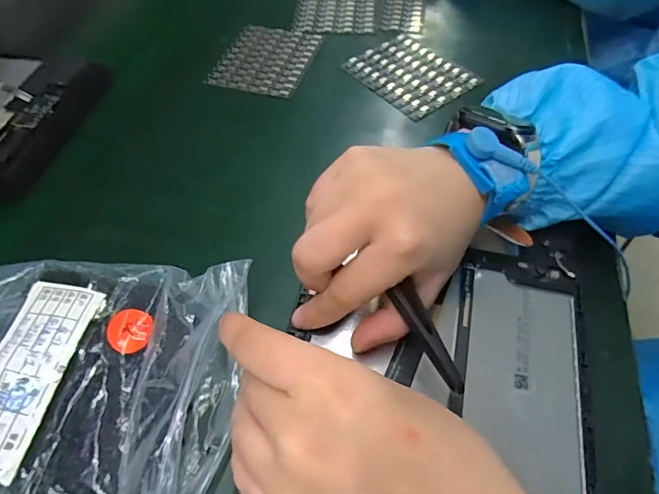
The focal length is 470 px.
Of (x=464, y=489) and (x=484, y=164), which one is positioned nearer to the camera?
(x=464, y=489)

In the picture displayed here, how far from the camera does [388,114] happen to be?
38.8cm

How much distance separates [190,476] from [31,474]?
7.1cm

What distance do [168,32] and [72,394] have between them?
0.70 m

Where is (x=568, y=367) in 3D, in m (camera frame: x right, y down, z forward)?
(0.117, 0.059, 0.231)

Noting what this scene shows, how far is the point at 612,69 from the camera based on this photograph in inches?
22.43

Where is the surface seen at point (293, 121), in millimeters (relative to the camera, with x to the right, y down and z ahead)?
(-29, -100, 378)

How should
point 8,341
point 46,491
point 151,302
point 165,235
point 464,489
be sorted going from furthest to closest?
point 165,235 > point 151,302 > point 8,341 > point 46,491 > point 464,489

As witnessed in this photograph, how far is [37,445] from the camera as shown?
0.22m

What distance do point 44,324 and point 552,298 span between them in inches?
10.56

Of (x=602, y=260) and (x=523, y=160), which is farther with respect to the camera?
(x=602, y=260)

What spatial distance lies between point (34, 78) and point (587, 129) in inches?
15.95

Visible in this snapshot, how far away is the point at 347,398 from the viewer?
0.16m

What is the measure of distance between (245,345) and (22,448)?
127 mm

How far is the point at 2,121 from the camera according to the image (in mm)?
361

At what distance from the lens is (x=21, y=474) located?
0.706 ft

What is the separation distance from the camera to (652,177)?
247 mm

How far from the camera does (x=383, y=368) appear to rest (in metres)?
0.23

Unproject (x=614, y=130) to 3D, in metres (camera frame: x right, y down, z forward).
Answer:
(0.151, -0.062, 0.251)

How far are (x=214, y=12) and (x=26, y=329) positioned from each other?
625mm

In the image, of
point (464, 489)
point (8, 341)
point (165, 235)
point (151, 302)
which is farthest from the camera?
point (165, 235)

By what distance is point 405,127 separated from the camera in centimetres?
38.1

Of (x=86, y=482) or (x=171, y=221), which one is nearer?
(x=86, y=482)
